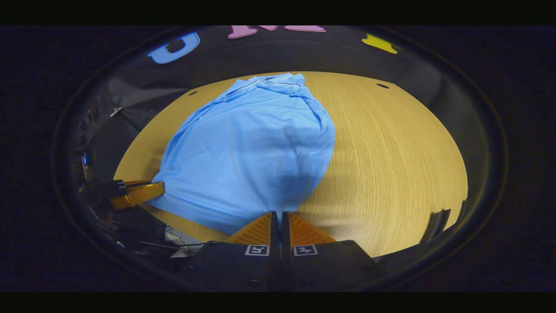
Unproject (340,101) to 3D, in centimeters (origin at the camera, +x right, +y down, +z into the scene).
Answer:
(16.4, -16.9, 28.6)

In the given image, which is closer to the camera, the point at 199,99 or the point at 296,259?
the point at 296,259

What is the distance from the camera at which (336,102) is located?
0.28m

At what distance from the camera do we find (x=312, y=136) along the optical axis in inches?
8.61

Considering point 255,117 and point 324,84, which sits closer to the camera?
point 255,117

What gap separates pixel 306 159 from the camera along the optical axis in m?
0.19

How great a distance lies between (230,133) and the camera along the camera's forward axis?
0.809 ft

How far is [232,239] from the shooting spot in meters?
0.08

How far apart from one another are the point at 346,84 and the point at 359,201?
474 millimetres

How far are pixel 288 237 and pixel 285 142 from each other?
0.16 meters

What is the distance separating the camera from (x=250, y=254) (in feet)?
0.18

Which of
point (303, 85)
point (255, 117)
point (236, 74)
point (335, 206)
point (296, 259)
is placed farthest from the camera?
point (236, 74)

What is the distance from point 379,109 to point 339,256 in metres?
0.41

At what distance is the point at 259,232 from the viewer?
9.2cm

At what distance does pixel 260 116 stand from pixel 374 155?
242 mm

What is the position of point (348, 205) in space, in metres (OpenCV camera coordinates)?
(0.093, 0.071, 0.143)

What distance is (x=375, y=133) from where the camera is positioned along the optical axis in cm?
21.0

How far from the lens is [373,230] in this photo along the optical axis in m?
0.11

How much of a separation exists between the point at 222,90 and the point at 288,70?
13.29 inches

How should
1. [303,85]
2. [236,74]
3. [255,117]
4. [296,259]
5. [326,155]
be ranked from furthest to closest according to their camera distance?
1. [236,74]
2. [303,85]
3. [255,117]
4. [326,155]
5. [296,259]

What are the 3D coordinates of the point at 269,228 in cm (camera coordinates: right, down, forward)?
(-0.8, 7.1, 9.9)

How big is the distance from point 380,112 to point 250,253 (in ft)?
1.38

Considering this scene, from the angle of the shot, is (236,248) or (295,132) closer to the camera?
(236,248)
